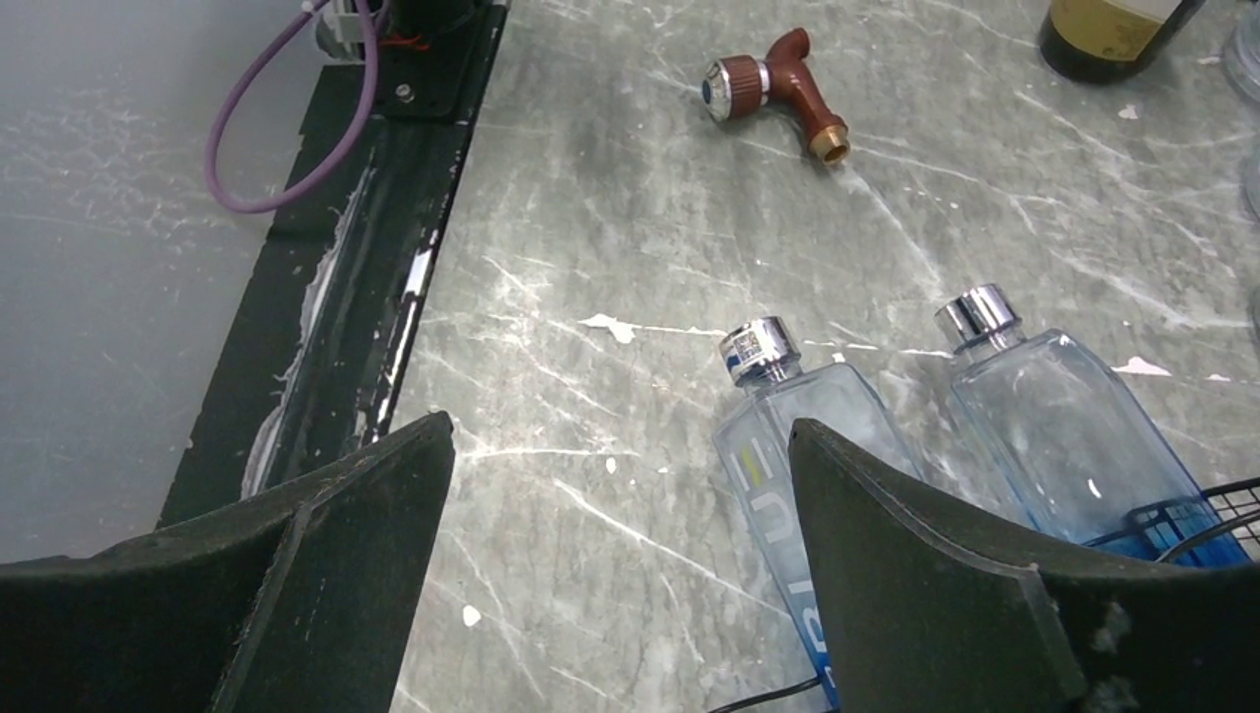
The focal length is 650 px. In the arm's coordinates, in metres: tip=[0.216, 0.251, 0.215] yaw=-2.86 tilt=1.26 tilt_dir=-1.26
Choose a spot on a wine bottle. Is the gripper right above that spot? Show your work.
Wine bottle: at (1104, 37)
Going straight down, the gripper lands at: (665, 539)
Gap right in the picture ≈ 0.275 m
Gap up in the picture ≈ 0.289 m
Picture right, in the arm's axes = (cos(yaw), sin(yaw)) = (cos(-2.86), sin(-2.86)) = (-0.961, -0.278)
Picture up, in the arm's axes = (-sin(yaw), cos(yaw)) = (0.278, -0.961)
Move = gap right * picture right + gap up * picture up = 0.275 * (-0.961, -0.278) + 0.289 * (0.278, -0.961) = (-0.184, -0.354) m
New position = tip + move = (0.216, 0.251) + (-0.184, -0.354) = (0.032, -0.103) m
Distance to move = sqrt((-0.184)^2 + (-0.354)^2) = 0.399 m
Lined up (within 0.02 m)? 0.399 >= 0.02, so no
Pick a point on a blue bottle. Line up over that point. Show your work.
Blue bottle: at (1109, 493)
Going straight down, the gripper lands at: (665, 539)
Gap right in the picture ≈ 0.187 m
Gap up in the picture ≈ 0.008 m
Picture right, in the arm's axes = (cos(yaw), sin(yaw)) = (cos(-2.86), sin(-2.86)) = (-0.961, -0.278)
Picture up, in the arm's axes = (-sin(yaw), cos(yaw)) = (0.278, -0.961)
Move = gap right * picture right + gap up * picture up = 0.187 * (-0.961, -0.278) + 0.008 * (0.278, -0.961) = (-0.177, -0.060) m
New position = tip + move = (0.216, 0.251) + (-0.177, -0.060) = (0.039, 0.191) m
Distance to move = sqrt((-0.177)^2 + (-0.060)^2) = 0.187 m
Lined up to begin with (within 0.02 m)? 0.187 >= 0.02, so no
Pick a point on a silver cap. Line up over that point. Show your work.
Silver cap: at (978, 312)
Going straight down, the gripper lands at: (665, 539)
Gap right in the picture ≈ 0.152 m
Gap up in the picture ≈ 0.094 m
Picture right, in the arm's axes = (cos(yaw), sin(yaw)) = (cos(-2.86), sin(-2.86)) = (-0.961, -0.278)
Picture up, in the arm's axes = (-sin(yaw), cos(yaw)) = (0.278, -0.961)
Move = gap right * picture right + gap up * picture up = 0.152 * (-0.961, -0.278) + 0.094 * (0.278, -0.961) = (-0.120, -0.133) m
New position = tip + move = (0.216, 0.251) + (-0.120, -0.133) = (0.096, 0.118) m
Distance to move = sqrt((-0.120)^2 + (-0.133)^2) = 0.179 m
Lined up to begin with (within 0.02 m)? 0.179 >= 0.02, so no
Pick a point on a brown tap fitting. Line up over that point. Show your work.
Brown tap fitting: at (746, 80)
Going straight down, the gripper lands at: (665, 539)
Gap right in the picture ≈ 0.057 m
Gap up in the picture ≈ 0.276 m
Picture right, in the arm's axes = (cos(yaw), sin(yaw)) = (cos(-2.86), sin(-2.86)) = (-0.961, -0.278)
Picture up, in the arm's axes = (-sin(yaw), cos(yaw)) = (0.278, -0.961)
Move = gap right * picture right + gap up * picture up = 0.057 * (-0.961, -0.278) + 0.276 * (0.278, -0.961) = (0.022, -0.281) m
New position = tip + move = (0.216, 0.251) + (0.022, -0.281) = (0.238, -0.030) m
Distance to move = sqrt(0.022^2 + (-0.281)^2) = 0.282 m
Lined up to begin with (within 0.02 m)? 0.282 >= 0.02, so no
